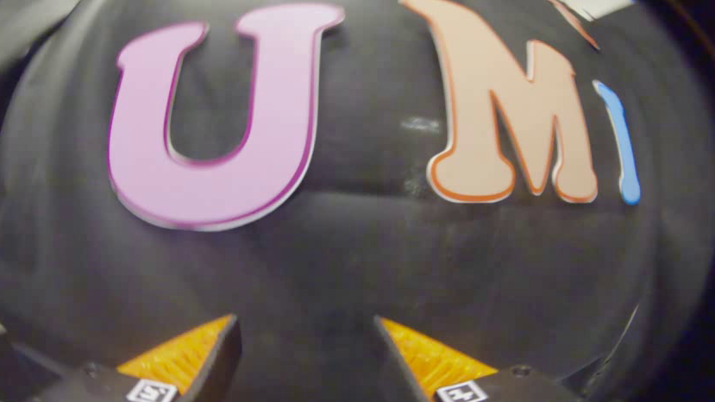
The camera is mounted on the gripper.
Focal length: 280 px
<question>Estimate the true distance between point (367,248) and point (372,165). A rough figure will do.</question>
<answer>75 mm.</answer>
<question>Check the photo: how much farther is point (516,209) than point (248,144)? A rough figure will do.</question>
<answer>32 mm.</answer>
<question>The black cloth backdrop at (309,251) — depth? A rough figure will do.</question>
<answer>214 mm.</answer>
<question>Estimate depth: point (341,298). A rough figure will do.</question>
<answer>216 mm.</answer>
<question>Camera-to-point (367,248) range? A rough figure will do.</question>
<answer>220 mm.</answer>
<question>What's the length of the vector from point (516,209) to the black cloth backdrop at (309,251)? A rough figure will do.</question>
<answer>196 mm.</answer>
